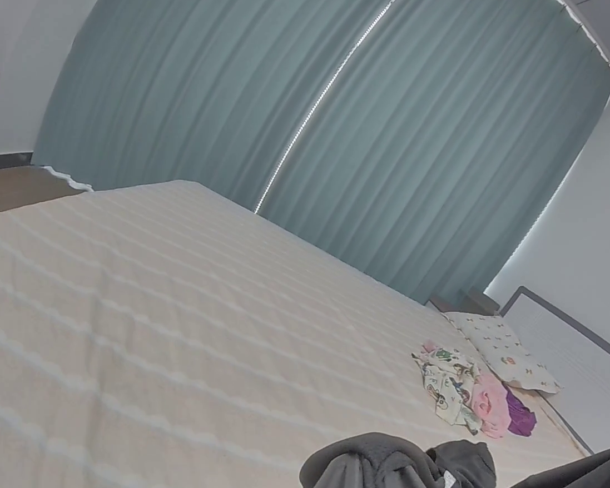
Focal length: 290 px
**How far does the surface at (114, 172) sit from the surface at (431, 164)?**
1.97m.

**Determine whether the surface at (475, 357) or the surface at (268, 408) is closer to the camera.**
The surface at (268, 408).

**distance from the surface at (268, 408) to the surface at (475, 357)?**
1.11m.

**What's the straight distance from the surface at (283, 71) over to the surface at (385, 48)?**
0.59m.

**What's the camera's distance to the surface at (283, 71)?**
1.60m.

